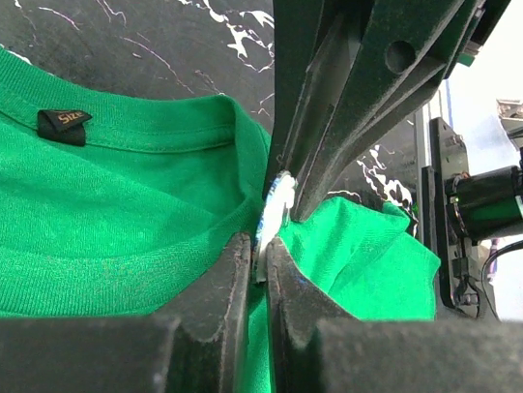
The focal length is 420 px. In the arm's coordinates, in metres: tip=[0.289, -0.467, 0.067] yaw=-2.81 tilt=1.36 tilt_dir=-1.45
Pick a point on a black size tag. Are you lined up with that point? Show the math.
Black size tag: pixel (59, 124)
Spot straight below the gripper: (193, 261)
Gap right in the picture ≈ -0.062 m
Gap up in the picture ≈ 0.037 m
Picture right, in the arm's axes = (cos(yaw), sin(yaw)) = (cos(-2.81), sin(-2.81)) = (-0.946, -0.326)
Picture up, in the arm's axes = (-sin(yaw), cos(yaw)) = (0.326, -0.946)
Move = gap right * picture right + gap up * picture up = -0.062 * (-0.946, -0.326) + 0.037 * (0.326, -0.946) = (0.071, -0.015) m
Goal = tip + move = (0.289, -0.467) + (0.071, -0.015) = (0.360, -0.482) m
Distance to move = sqrt(0.071^2 + (-0.015)^2) = 0.073 m
Lined up (within 0.02 m)? 0.073 >= 0.02, so no
